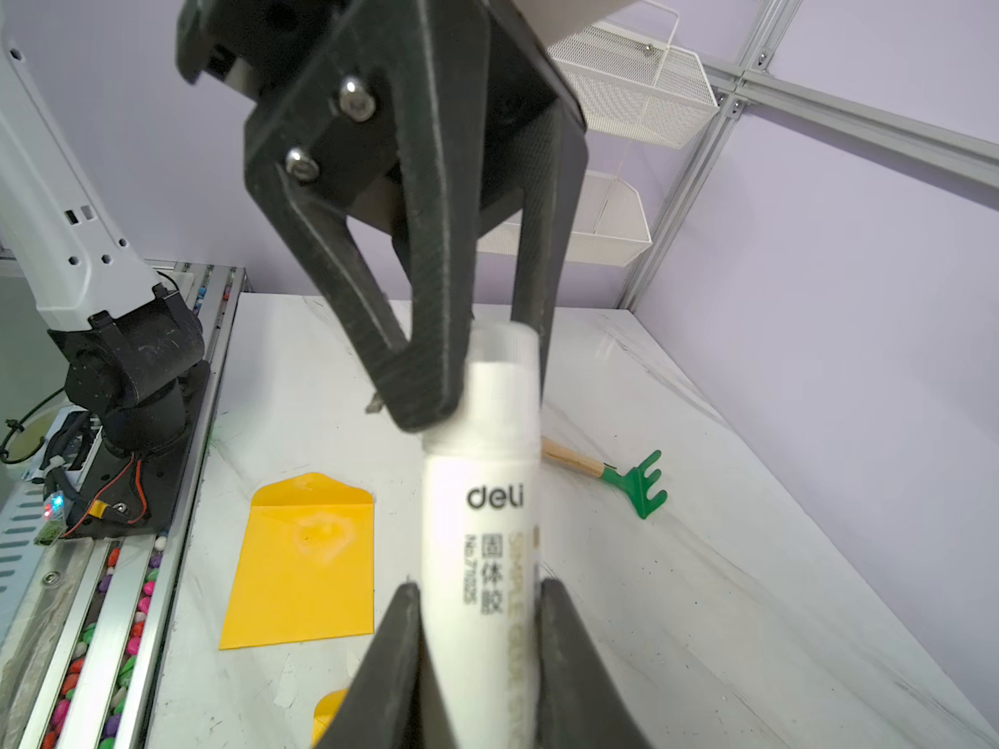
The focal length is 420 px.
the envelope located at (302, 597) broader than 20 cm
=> No
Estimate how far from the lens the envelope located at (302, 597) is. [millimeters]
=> About 345 mm
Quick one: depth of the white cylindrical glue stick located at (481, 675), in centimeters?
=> About 7 cm
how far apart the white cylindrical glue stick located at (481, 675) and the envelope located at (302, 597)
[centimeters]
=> About 33 cm
